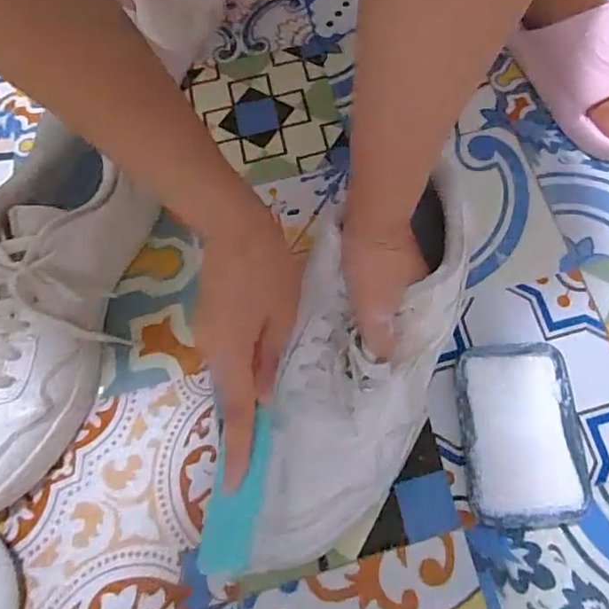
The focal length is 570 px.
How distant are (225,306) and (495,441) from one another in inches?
8.13

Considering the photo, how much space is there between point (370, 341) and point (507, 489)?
0.14 m

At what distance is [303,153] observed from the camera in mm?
507

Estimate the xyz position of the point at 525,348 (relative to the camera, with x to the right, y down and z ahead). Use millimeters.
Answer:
(166, 30, 415)

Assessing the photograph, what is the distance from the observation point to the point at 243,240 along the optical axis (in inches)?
14.19

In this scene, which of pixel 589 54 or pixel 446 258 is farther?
pixel 589 54

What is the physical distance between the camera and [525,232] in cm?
45.3

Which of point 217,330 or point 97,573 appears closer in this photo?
point 217,330

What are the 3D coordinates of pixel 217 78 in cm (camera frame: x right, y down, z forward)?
(-8.2, -22.4, 54.2)

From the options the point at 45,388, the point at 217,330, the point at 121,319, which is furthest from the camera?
the point at 121,319

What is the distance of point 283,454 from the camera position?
37.7 centimetres

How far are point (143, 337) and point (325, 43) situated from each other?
12.86 inches

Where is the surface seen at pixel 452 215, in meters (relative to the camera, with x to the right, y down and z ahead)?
(0.104, -0.063, 0.379)

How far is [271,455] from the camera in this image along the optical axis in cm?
37.6

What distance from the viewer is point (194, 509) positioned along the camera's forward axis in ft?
1.42

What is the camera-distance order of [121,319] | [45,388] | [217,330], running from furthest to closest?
1. [121,319]
2. [45,388]
3. [217,330]

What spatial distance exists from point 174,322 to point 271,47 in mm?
289

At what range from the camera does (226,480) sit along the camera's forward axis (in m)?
0.35

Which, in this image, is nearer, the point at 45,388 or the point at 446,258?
the point at 446,258

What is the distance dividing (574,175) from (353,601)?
36.8 cm

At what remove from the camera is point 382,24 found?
0.25 m

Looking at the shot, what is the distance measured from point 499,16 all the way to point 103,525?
0.41 meters

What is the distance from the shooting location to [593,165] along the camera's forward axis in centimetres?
46.1
